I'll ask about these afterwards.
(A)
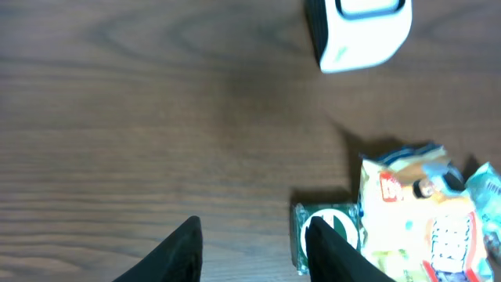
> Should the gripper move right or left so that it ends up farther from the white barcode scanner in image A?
Left.
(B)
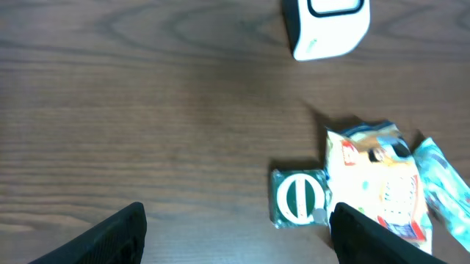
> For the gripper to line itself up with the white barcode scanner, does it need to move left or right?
Right.
